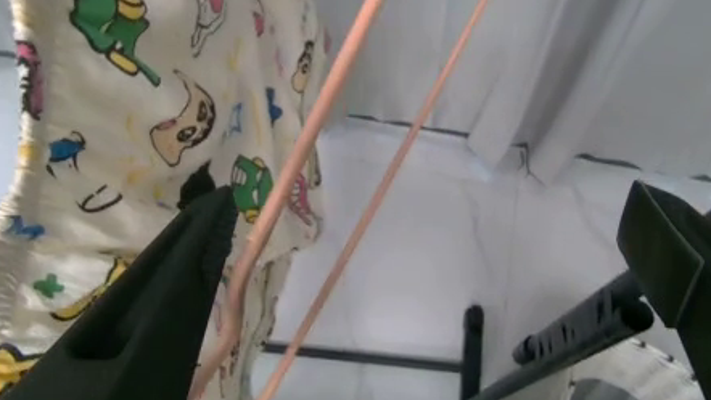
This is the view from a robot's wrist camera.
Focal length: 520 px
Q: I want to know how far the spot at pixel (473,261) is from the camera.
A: 115 cm
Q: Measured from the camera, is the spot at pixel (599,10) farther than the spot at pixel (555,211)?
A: no
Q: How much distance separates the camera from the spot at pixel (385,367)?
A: 105 cm
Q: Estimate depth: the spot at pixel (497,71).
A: 108 cm
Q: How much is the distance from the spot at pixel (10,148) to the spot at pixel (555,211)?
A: 130 cm
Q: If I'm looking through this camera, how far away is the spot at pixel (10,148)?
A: 129 cm
